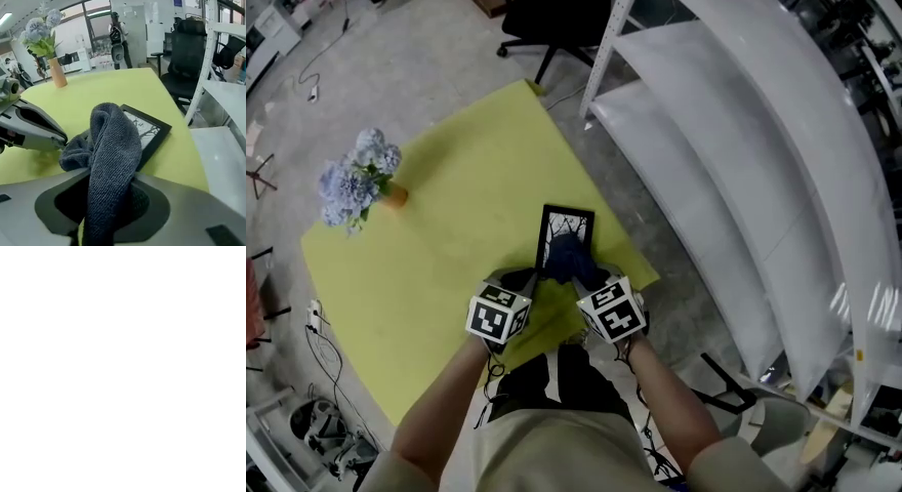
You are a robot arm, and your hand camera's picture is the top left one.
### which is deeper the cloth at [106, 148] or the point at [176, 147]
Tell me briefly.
The point at [176, 147], it's more distant.

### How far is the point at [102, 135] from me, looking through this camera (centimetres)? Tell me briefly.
9.7 cm, roughly.

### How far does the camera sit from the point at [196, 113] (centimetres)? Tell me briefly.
The depth is 131.3 cm.

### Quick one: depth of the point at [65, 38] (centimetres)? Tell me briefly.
Depth: 269.1 cm.

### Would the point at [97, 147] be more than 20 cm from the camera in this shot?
no

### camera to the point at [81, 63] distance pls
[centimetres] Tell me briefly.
The point at [81, 63] sits about 304.4 cm away.

